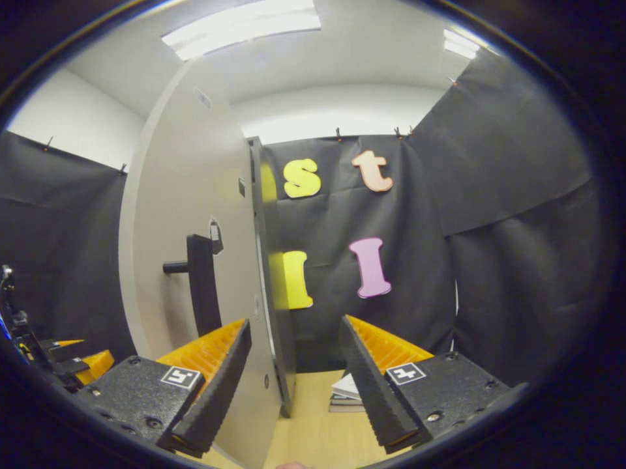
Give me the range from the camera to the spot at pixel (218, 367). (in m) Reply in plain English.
The estimated depth of the spot at pixel (218, 367) from the camera is 0.072 m.
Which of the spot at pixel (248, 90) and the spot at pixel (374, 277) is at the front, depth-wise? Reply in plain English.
Between the spot at pixel (248, 90) and the spot at pixel (374, 277), the one more in the foreground is the spot at pixel (374, 277).
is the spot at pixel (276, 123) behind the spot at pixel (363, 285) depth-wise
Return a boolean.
True
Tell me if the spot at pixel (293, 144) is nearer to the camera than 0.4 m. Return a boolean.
False
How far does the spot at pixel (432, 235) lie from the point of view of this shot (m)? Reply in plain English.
From the lens, the spot at pixel (432, 235) is about 0.760 m away.
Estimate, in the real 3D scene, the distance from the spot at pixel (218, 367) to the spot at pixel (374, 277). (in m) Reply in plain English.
Taking depth into account, the spot at pixel (218, 367) and the spot at pixel (374, 277) are 0.743 m apart.
